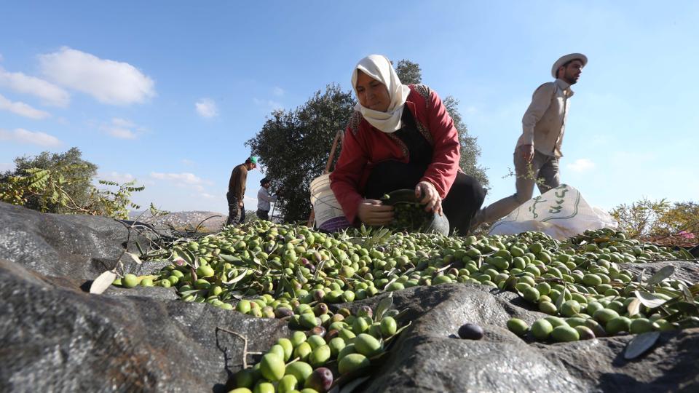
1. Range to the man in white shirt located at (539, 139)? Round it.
Somewhere near 3.00 metres.
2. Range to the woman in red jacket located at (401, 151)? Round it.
Somewhere near 2.22 metres.
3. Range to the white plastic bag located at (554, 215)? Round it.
Somewhere near 2.47 metres.
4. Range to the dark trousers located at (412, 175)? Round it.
Somewhere near 2.19 metres.
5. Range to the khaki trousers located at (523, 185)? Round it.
Somewhere near 2.93 metres.
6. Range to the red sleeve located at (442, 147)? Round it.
Somewhere near 2.16 metres.
